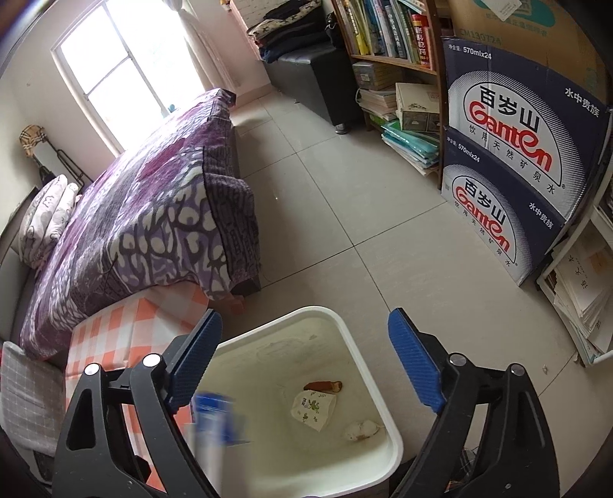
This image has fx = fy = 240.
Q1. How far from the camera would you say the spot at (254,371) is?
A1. 13.6 in

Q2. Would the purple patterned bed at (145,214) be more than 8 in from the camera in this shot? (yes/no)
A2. Yes

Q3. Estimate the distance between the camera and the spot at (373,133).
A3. 35.6 in

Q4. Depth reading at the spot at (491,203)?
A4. 15.8 in

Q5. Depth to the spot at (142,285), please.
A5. 16.4 in

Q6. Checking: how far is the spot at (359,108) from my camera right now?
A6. 33.6 in

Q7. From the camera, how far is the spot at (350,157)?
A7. 33.5 in

